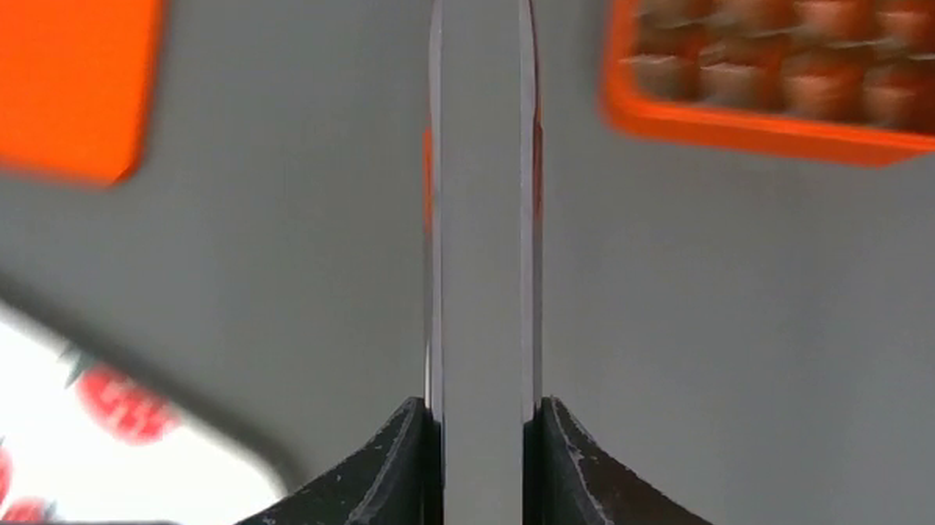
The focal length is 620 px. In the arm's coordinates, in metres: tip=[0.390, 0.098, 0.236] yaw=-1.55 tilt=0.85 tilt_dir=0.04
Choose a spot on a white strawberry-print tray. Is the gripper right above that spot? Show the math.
White strawberry-print tray: at (96, 449)
Spot straight below the gripper: (499, 351)
Offset right in the image ~ -0.247 m
Offset up in the image ~ -0.063 m
Image right, in the arm's axes = (cos(yaw), sin(yaw)) = (cos(-1.55), sin(-1.55)) = (0.021, -1.000)
Image up, in the arm's axes = (-sin(yaw), cos(yaw)) = (1.000, 0.021)
Move = offset right * image right + offset up * image up = -0.247 * (0.021, -1.000) + (-0.063) * (1.000, 0.021) = (-0.068, 0.246) m
Goal = tip + move = (0.390, 0.098) + (-0.068, 0.246) = (0.322, 0.344) m
Distance to move = sqrt((-0.068)**2 + 0.246**2) = 0.255 m
Lined up (within 0.02 m)? 0.255 >= 0.02, so no
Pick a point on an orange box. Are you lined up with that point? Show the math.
Orange box: at (648, 116)
Spot straight below the gripper: (499, 351)
Offset right in the image ~ 0.075 m
Offset up in the image ~ 0.121 m
Image right, in the arm's axes = (cos(yaw), sin(yaw)) = (cos(-1.55), sin(-1.55)) = (0.021, -1.000)
Image up, in the arm's axes = (-sin(yaw), cos(yaw)) = (1.000, 0.021)
Move = offset right * image right + offset up * image up = 0.075 * (0.021, -1.000) + 0.121 * (1.000, 0.021) = (0.123, -0.072) m
Goal = tip + move = (0.390, 0.098) + (0.123, -0.072) = (0.513, 0.026) m
Distance to move = sqrt(0.123**2 + (-0.072)**2) = 0.143 m
Lined up (within 0.02 m)? 0.143 >= 0.02, so no
